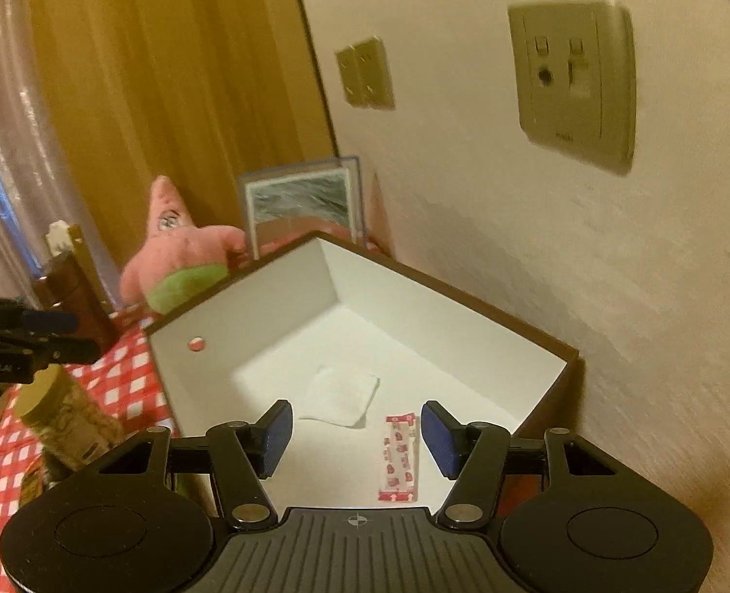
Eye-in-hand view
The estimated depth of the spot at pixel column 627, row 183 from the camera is 14.3 cm.
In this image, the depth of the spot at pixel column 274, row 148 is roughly 63.0 cm.
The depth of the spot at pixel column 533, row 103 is 18.1 cm.
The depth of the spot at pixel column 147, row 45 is 43.7 cm.
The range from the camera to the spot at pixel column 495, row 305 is 32.7 cm.
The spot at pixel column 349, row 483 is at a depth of 28.8 cm.
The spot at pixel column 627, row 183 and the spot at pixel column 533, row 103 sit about 7.6 cm from each other.
